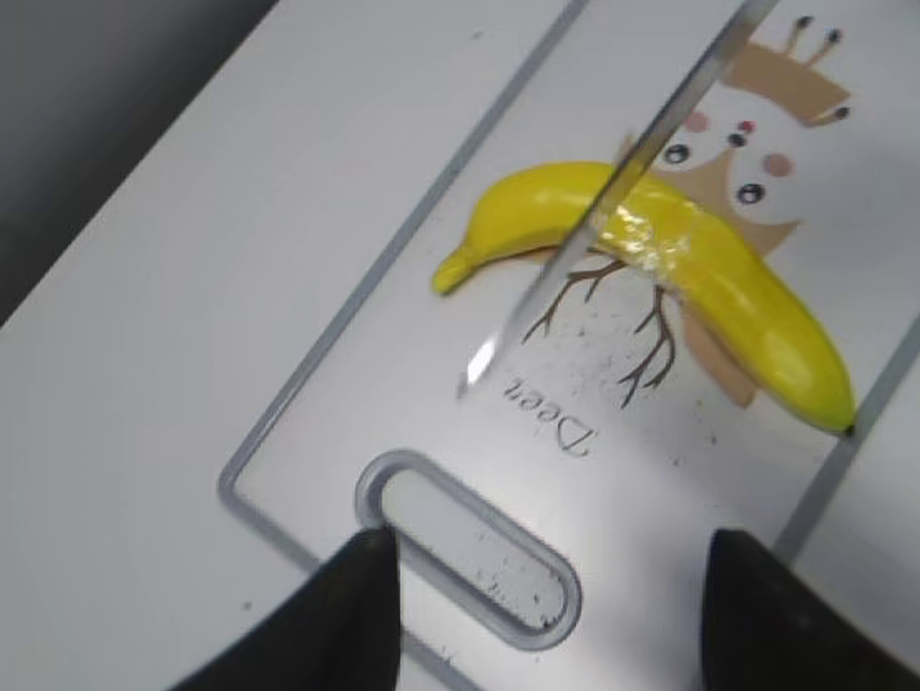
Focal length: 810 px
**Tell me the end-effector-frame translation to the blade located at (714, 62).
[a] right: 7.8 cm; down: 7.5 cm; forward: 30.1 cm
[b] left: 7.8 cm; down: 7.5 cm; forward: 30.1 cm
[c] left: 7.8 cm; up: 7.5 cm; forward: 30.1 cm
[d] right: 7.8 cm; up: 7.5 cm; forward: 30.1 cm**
[d]

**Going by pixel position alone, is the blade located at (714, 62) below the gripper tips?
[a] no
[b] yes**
[a]

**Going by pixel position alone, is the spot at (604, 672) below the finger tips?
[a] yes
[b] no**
[a]

